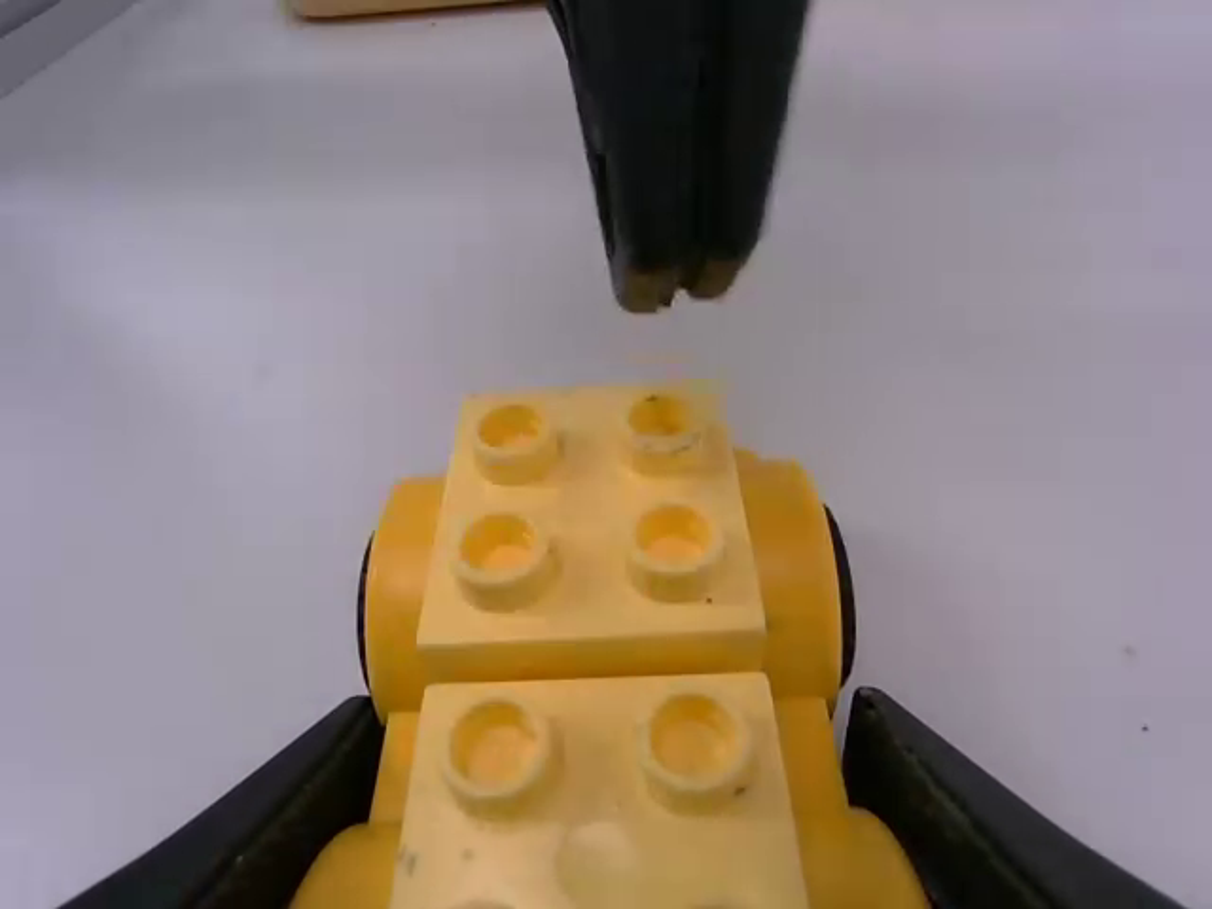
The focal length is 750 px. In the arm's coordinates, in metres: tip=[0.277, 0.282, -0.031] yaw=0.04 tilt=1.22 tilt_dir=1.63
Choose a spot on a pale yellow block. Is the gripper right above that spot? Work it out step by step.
Pale yellow block: pixel (544, 805)
Where the gripper would land: (613, 735)
Gap right in the picture ≈ -0.004 m
Gap up in the picture ≈ -0.020 m
Picture right, in the arm's axes = (cos(yaw), sin(yaw)) = (cos(0.04), sin(0.04)) = (0.999, 0.040)
Picture up, in the arm's axes = (-sin(yaw), cos(yaw)) = (-0.040, 0.999)
Move = gap right × picture right + gap up × picture up = -0.004 × (0.999, 0.040) + (-0.020) × (-0.040, 0.999) = (-0.003, -0.020) m
Goal = tip + move = (0.277, 0.282) + (-0.003, -0.020) = (0.274, 0.262) m
Distance to move = √((-0.003)² + (-0.020)²) = 0.02022 m
Lined up (within 0.02 m)? 0.02022 ≥ 0.02, so no
